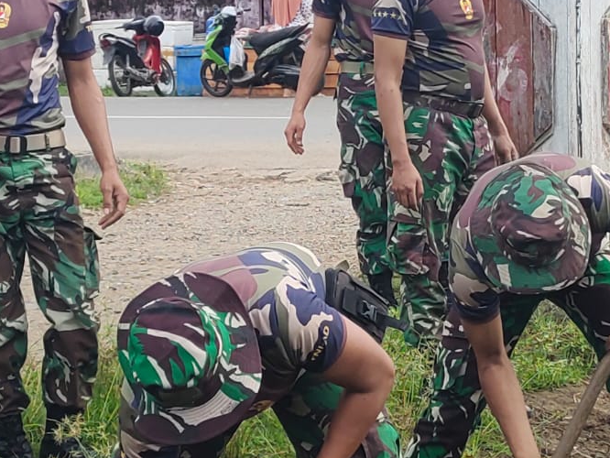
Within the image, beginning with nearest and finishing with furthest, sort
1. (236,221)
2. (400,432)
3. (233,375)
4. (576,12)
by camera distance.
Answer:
(233,375) < (400,432) < (576,12) < (236,221)

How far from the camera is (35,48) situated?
485 cm

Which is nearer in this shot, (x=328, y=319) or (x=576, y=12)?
(x=328, y=319)

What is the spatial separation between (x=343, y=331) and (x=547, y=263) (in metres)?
0.99

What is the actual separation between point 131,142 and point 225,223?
496 centimetres

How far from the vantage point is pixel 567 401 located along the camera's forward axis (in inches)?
237

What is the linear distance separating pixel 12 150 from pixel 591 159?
3.18 m

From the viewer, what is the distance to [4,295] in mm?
4777

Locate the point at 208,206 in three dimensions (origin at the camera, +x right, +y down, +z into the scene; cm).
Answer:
(-68, -16, 1073)

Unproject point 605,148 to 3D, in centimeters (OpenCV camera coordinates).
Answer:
(141, -37, 714)

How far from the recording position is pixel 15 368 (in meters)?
4.80

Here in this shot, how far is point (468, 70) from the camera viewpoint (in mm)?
6037

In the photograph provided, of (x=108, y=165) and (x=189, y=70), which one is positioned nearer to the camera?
(x=108, y=165)

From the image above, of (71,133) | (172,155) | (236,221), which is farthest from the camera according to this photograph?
(71,133)

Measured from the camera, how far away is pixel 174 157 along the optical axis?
44.1 feet

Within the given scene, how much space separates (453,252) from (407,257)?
74.5 inches

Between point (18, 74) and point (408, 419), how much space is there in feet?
6.30

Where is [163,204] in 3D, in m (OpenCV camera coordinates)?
(-1.02, -0.17, 10.90)

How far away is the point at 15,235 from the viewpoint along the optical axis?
15.9 ft

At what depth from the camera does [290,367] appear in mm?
3160

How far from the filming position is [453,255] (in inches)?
165

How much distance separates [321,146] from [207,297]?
10.7m
